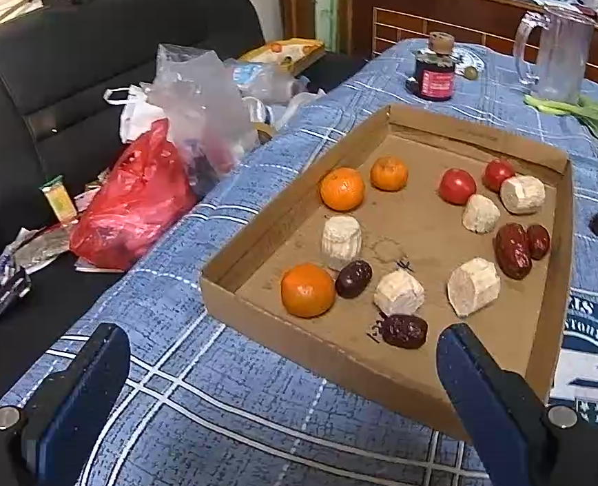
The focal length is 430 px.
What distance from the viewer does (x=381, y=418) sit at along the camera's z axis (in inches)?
8.37

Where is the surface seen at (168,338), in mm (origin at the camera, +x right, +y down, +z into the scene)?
(-77, 58, 240)

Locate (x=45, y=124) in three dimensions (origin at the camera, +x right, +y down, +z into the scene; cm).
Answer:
(-60.0, -27.1, 84.4)

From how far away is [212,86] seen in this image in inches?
30.69

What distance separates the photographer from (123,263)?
27.85 inches

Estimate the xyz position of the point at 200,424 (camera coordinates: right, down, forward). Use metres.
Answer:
(-0.049, 0.093, 0.198)

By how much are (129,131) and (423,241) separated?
0.840 metres

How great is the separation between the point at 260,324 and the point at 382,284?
7.6cm

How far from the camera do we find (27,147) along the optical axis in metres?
0.813

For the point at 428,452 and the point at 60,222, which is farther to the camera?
the point at 60,222

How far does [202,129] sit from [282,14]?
1114 millimetres

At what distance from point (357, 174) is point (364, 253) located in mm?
69

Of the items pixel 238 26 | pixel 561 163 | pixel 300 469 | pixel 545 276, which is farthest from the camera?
pixel 238 26

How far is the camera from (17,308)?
0.661m

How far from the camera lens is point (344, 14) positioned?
130.6cm

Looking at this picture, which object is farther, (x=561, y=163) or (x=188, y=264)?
(x=561, y=163)

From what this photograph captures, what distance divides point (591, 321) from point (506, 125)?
30.9 centimetres

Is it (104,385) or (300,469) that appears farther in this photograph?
(300,469)

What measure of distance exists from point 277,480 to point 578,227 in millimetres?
327

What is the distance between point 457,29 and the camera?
1049 mm

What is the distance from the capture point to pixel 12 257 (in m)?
0.743

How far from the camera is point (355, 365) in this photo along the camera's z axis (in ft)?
0.663

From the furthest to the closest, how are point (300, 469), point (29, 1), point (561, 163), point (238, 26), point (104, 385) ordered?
point (238, 26) > point (29, 1) > point (561, 163) > point (300, 469) > point (104, 385)
